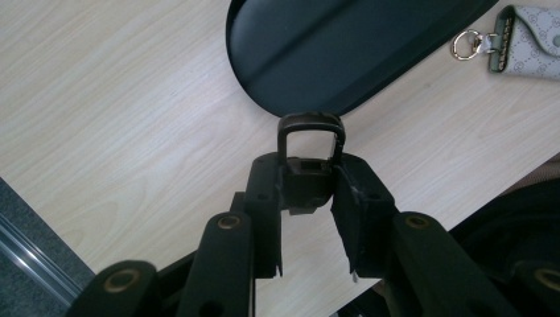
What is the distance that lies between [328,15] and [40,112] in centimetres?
30.0

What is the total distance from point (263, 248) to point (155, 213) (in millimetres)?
262

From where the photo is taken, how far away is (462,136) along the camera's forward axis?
0.308m

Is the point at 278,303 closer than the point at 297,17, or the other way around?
the point at 297,17

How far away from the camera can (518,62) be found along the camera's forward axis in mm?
278

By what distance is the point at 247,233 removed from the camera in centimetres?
6.8

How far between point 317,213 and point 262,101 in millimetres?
134

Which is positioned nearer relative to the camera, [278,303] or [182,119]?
[182,119]

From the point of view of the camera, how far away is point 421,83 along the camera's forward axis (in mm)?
297

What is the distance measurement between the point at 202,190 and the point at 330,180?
21.9 centimetres

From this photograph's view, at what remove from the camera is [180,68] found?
282 mm

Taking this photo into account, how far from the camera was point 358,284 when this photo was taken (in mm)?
329

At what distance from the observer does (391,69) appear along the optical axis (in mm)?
292

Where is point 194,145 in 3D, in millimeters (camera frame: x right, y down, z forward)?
(-88, -13, 295)

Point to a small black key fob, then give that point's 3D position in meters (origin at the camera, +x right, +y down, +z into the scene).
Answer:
(308,173), at (0.011, 0.006, 0.108)

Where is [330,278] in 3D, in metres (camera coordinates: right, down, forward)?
(0.058, 0.136, 0.326)

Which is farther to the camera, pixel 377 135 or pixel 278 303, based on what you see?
pixel 278 303

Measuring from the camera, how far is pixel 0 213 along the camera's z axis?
1000 mm

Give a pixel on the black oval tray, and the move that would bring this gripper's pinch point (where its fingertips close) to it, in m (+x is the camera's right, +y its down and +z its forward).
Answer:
(344, 60), offset (0.055, -0.107, 0.174)
